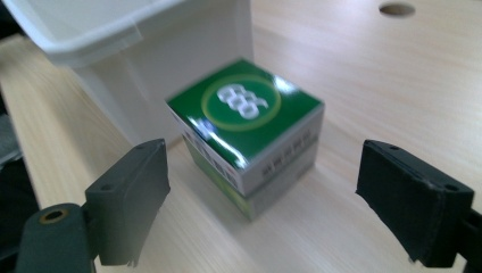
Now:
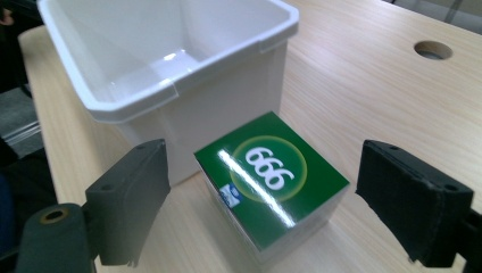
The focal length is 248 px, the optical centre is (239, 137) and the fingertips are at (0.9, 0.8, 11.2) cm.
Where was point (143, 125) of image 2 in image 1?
[108, 72]
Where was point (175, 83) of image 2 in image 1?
[136, 21]
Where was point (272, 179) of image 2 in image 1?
[246, 109]
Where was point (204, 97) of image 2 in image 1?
[170, 44]
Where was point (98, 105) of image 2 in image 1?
[53, 45]
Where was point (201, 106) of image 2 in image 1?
[169, 55]
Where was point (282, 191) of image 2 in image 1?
[258, 118]
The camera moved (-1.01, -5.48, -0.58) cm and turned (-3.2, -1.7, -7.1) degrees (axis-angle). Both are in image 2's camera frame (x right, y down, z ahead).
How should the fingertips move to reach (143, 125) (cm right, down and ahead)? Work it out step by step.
In image 1: (108, 72)
Lens distortion: small
With the camera's turn undone = (108, 72) rotated by (3.2, 1.7, 7.1) degrees = (125, 43)
Parallax in y = 43 - 125 = -82 px
Pixels from centre = 43 - 137 = -94 px
Depth = (focal length * move down - pixels from centre * move ahead) / parallax = (248 * (-5.48) - (-94) * (-0.58)) / (-82) = (-1359.04 - 54.52) / (-82) = -1413.56 / (-82) = 17.2 cm
Right of the camera = (x - centre x) * depth / focal length = (143 - 239) * 17.2 / 248 = -6.7 cm
Down from the camera = (y - centre y) * depth / focal length = (125 - 137) * 17.2 / 248 = -0.8 cm
From the fingertips = (right, down, depth) - fingertips = (-6.7, -0.8, 17.2) - (0.9, 0.8, 11.2) = (-7.6, -1.6, 6.0) cm
If I closed now, would that point be between the fingertips? no
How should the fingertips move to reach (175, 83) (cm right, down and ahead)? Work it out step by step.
In image 1: (136, 21)
Lens distortion: small
With the camera's turn undone = (136, 21) rotated by (3.2, 1.7, 7.1) degrees = (158, -7)
Parallax in y = -7 - 83 = -90 px
Pixels from centre = -7 - 137 = -144 px
Depth = (focal length * move down - pixels from centre * move ahead) / parallax = (248 * (-5.48) - (-144) * (-0.58)) / (-90) = (-1359.04 - 83.52) / (-90) = -1442.56 / (-90) = 16.0 cm
Right of the camera = (x - centre x) * depth / focal length = (175 - 239) * 16.0 / 248 = -4.1 cm
Down from the camera = (y - centre y) * depth / focal length = (83 - 137) * 16.0 / 248 = -3.5 cm
From the fingertips = (right, down, depth) - fingertips = (-4.1, -3.5, 16.0) - (0.9, 0.8, 11.2) = (-5.0, -4.3, 4.8) cm
If I closed now, would that point be between the fingertips? no
